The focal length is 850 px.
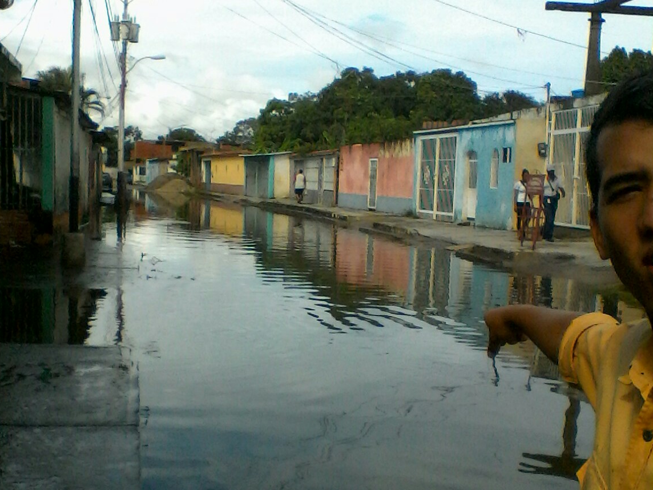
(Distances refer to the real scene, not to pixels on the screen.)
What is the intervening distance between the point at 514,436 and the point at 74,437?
2.64 metres

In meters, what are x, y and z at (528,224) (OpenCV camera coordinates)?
(5.09, -0.51, 21.56)

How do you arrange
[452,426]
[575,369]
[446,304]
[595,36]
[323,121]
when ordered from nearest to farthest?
[575,369] < [452,426] < [446,304] < [595,36] < [323,121]

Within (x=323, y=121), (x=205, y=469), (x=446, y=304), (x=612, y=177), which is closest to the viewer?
(x=612, y=177)

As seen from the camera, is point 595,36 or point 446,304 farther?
point 595,36

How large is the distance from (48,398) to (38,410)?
0.87 ft

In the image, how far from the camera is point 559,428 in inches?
217

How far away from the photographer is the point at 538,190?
59.4ft

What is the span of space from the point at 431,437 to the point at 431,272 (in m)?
9.35

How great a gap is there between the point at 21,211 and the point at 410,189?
59.9 feet

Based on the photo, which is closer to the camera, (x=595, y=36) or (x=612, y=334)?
(x=612, y=334)

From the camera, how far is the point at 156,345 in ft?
25.2

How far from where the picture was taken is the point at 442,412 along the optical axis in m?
5.81

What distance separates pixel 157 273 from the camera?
514 inches

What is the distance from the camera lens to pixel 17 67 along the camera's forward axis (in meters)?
15.2

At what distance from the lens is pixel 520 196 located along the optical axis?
2054cm

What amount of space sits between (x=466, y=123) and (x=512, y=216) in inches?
200

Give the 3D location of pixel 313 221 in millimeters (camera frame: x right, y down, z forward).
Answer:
(-456, -841, 30313)

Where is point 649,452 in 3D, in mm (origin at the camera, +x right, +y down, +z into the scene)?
(471, 301, 1244)

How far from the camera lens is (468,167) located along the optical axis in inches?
1071

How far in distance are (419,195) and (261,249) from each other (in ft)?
45.3

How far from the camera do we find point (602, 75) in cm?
4162

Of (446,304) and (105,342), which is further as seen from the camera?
(446,304)
